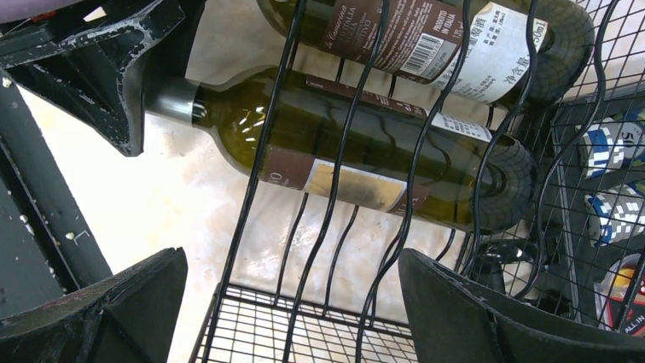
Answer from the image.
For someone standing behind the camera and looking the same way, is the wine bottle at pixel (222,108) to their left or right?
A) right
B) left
B
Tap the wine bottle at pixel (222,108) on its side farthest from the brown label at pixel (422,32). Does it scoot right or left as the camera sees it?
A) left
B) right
B
